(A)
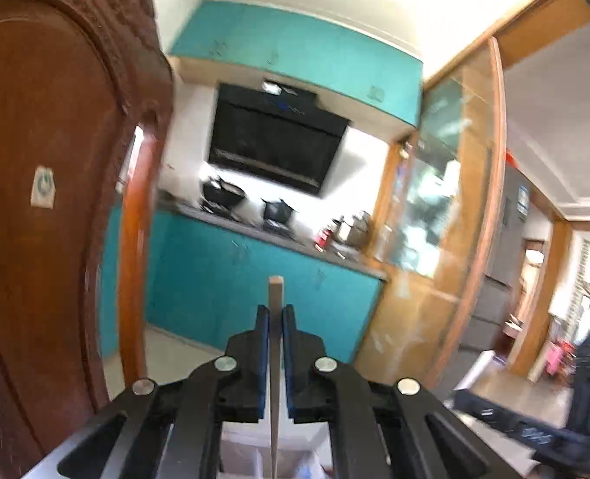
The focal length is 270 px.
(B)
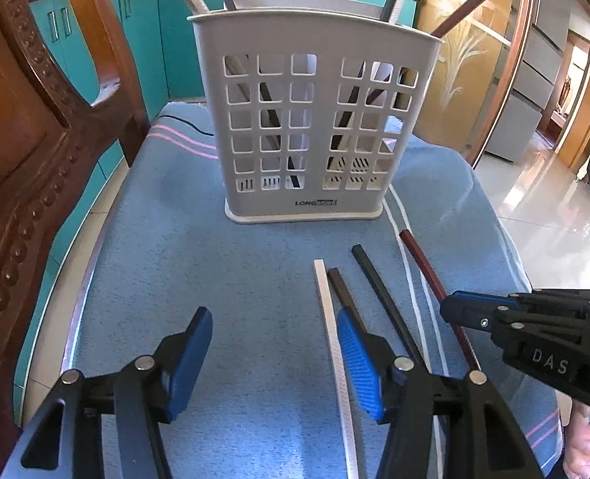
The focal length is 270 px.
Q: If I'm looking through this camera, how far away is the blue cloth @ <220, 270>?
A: 0.18 m
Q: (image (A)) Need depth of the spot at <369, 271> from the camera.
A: 1.47 m
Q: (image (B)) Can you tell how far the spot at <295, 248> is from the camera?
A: 0.20 m
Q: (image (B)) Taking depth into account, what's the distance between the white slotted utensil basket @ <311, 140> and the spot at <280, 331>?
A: 0.12 m
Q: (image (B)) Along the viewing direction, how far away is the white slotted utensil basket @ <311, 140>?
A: 0.16 m
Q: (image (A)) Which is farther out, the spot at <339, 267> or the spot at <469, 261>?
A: the spot at <339, 267>
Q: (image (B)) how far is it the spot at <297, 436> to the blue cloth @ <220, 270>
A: 0.12 m
